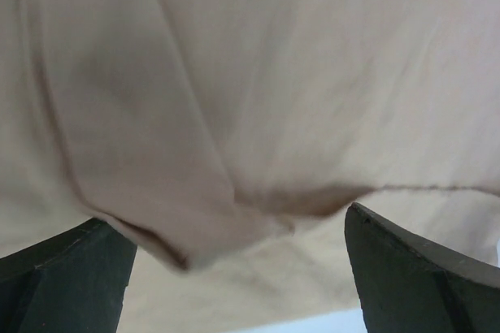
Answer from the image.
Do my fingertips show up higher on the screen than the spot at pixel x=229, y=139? no
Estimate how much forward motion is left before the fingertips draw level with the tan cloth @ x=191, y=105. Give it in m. 0.043
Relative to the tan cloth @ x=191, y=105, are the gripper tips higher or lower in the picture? lower
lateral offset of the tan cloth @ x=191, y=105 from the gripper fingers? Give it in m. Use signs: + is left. +0.022
